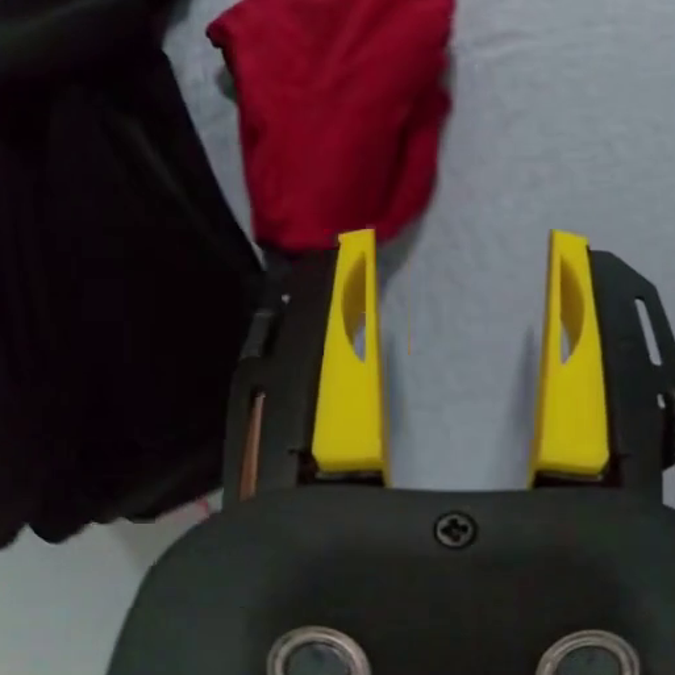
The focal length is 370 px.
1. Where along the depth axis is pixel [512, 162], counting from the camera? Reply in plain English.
Relative to the camera, pixel [512, 162] sits at a depth of 0.195 meters.
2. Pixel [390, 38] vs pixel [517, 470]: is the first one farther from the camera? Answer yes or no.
No
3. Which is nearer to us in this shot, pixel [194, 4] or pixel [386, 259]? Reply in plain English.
Between pixel [194, 4] and pixel [386, 259], the lens is nearest to pixel [386, 259].
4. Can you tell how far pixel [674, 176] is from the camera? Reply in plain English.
The depth of pixel [674, 176] is 0.152 meters.
